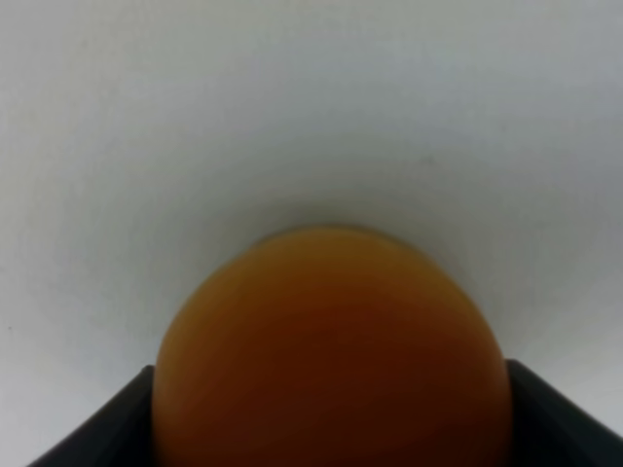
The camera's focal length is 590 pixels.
Q: How far are the gripper fingertips from the orange at <329, 349>? Reply in plain English.
A: 1.7 in from the fingertips.
